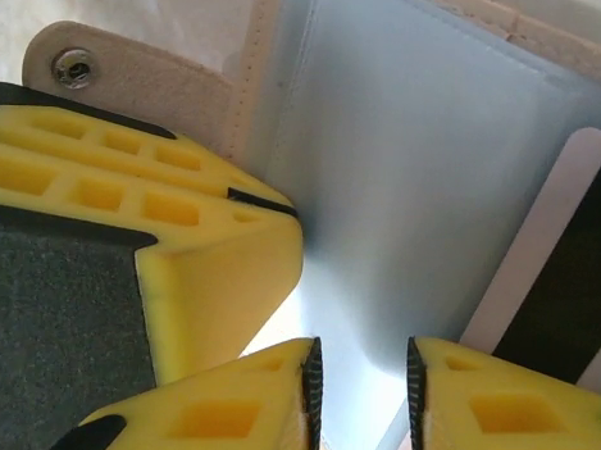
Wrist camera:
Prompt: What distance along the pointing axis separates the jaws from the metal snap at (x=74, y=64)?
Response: Around 2 inches to go.

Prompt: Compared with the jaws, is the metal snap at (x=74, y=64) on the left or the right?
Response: The answer is left.

